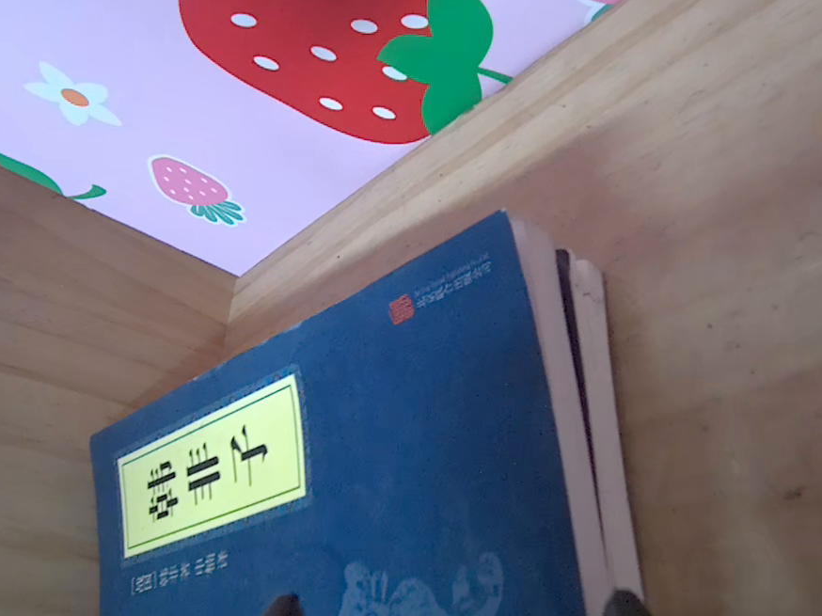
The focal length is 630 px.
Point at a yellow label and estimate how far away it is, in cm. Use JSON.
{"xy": [229, 466], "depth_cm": 18.2}
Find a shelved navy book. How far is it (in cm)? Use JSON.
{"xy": [372, 470], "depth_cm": 14.6}
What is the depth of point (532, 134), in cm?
19.3
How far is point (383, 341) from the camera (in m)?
0.152
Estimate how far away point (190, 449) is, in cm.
19.5
